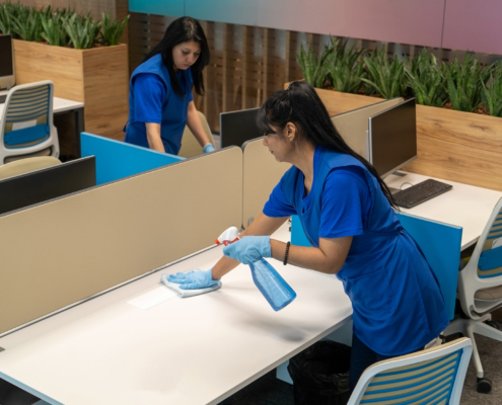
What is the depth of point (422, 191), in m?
3.180
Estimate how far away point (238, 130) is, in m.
3.221
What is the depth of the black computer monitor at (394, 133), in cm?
317.4
